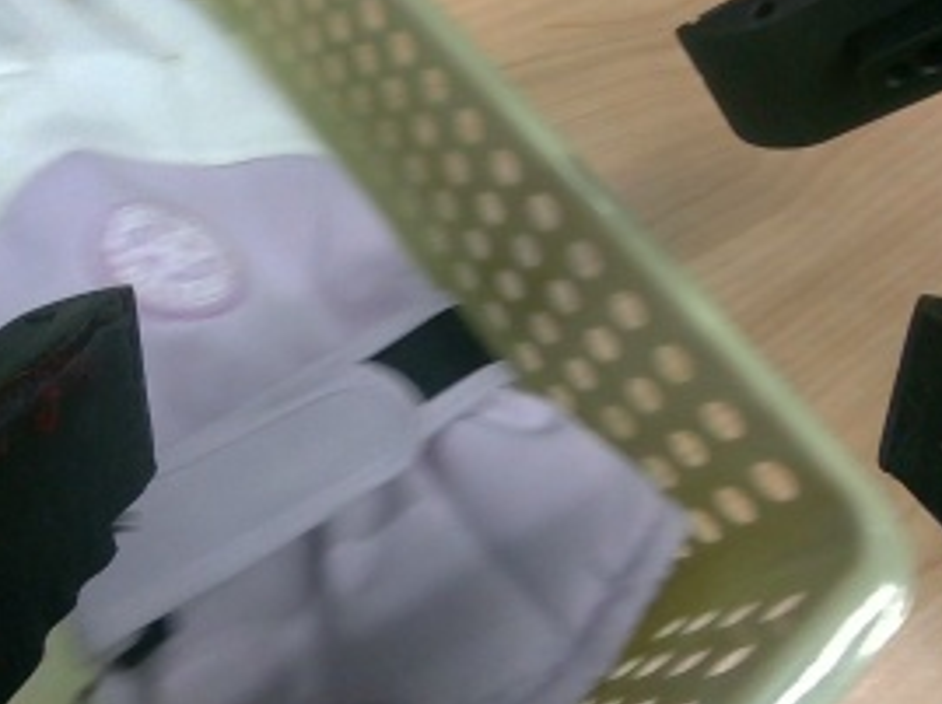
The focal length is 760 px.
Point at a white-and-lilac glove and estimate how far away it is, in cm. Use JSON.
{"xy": [26, 141], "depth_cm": 15.7}
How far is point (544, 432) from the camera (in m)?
0.157
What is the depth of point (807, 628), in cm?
13.1
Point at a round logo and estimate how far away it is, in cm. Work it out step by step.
Location: (162, 253)
Edge pixels: (104, 242), (234, 281)
Size in the image = √((234 - 104)² + (281 - 242)²) = 136 px
True size ≈ 2.6 cm
Depth = focal length · true size / size in the image = 760 · 2.6 / 136 = 14.5 cm
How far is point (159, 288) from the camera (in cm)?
14.6
